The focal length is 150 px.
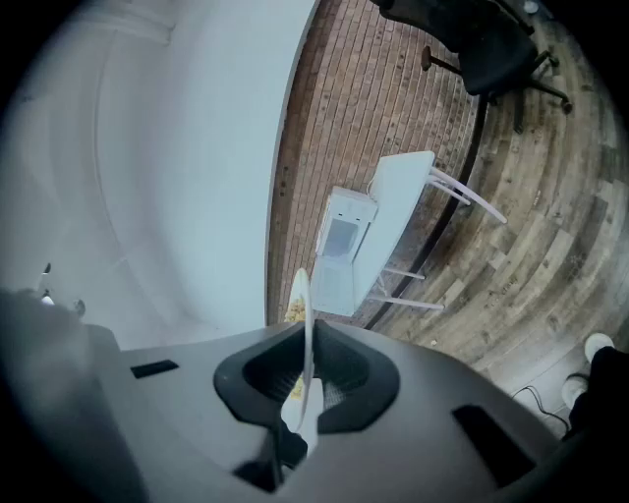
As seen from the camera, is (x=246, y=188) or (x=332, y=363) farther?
(x=246, y=188)

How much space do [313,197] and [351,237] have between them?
41.0 centimetres

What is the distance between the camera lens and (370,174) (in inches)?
36.98

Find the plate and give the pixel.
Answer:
(304, 305)

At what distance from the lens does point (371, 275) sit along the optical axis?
661mm

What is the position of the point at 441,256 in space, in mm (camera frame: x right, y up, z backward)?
(1076, -57, -1030)

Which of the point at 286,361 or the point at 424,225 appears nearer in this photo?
the point at 286,361

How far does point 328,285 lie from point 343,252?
0.33 m

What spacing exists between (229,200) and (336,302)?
1.03m

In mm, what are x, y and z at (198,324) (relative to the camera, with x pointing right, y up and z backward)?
(-2230, -1431, -2236)

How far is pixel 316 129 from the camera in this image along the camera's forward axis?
0.83 m

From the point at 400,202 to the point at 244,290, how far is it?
1.63m

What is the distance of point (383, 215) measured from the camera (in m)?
0.67

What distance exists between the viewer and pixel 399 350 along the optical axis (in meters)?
0.06

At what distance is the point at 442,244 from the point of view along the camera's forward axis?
1.04 meters

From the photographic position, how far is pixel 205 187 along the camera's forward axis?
0.96 meters

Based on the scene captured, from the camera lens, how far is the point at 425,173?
39.7cm

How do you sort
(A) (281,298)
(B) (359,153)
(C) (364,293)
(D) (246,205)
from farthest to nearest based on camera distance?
(A) (281,298)
(D) (246,205)
(B) (359,153)
(C) (364,293)
